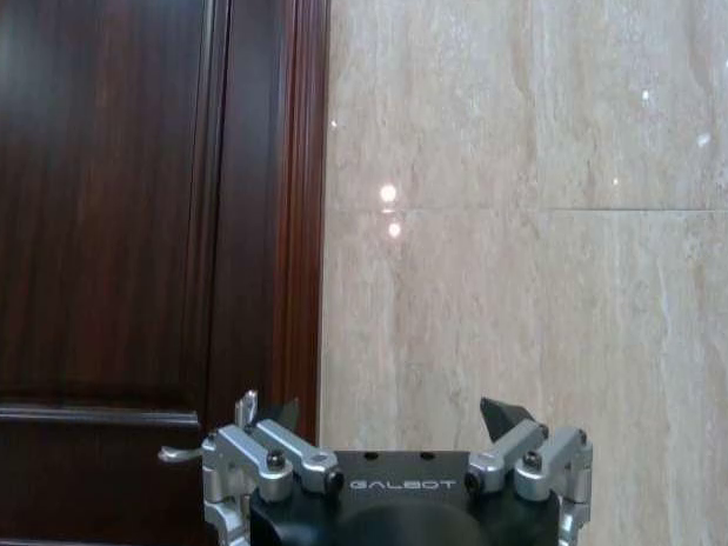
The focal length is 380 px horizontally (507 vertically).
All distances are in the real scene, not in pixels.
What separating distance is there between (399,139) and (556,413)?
289 millimetres

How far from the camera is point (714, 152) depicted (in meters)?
0.416

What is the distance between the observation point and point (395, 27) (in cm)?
47.3

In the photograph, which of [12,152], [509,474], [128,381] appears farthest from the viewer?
[12,152]

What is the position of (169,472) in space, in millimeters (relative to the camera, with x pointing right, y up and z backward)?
(-271, -209, -531)

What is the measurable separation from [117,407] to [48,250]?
0.728 feet

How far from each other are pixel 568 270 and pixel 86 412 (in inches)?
26.10

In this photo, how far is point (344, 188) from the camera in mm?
456

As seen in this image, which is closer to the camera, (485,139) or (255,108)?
(485,139)

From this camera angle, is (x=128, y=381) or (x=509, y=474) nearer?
(x=509, y=474)

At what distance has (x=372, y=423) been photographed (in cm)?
42.1

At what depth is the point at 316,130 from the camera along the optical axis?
1.458 ft

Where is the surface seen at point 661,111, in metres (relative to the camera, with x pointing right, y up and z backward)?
(0.337, 0.138, -0.428)

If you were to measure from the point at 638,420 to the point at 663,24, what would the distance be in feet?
1.119

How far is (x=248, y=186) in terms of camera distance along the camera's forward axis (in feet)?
1.878

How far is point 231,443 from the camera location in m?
0.147

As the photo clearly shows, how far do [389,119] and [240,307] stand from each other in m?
0.287

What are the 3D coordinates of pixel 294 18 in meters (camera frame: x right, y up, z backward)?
(-0.085, 0.234, -0.472)

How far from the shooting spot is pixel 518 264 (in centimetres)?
42.4

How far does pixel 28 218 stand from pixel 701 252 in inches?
36.15

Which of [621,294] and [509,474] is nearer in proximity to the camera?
[509,474]

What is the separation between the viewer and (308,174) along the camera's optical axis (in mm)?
441

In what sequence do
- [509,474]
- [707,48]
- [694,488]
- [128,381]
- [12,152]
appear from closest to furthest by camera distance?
[509,474] < [694,488] < [707,48] < [128,381] < [12,152]
